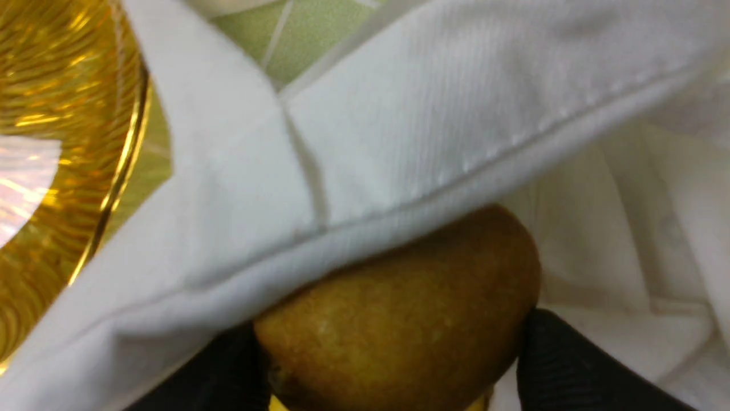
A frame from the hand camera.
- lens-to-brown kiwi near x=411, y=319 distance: 0.092 m
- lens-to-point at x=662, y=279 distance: 0.163 m
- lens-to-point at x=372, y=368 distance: 0.090 m
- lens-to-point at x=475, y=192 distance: 0.097 m
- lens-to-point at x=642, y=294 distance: 0.164 m
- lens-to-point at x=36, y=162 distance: 0.193 m
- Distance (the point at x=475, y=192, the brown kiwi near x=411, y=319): 0.026 m
